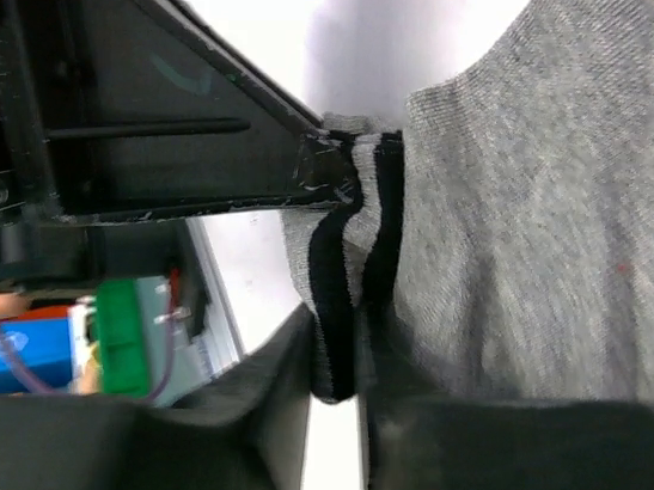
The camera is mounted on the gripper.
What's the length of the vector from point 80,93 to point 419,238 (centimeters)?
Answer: Looks like 9.7cm.
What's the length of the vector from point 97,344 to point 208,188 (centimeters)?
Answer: Looks like 67.5cm.
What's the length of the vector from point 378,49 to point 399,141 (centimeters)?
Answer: Looks like 3.9cm.
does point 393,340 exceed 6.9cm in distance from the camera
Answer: Yes.
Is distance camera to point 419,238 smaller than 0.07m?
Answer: No.
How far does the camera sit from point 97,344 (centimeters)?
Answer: Roughly 71.2cm from the viewpoint.
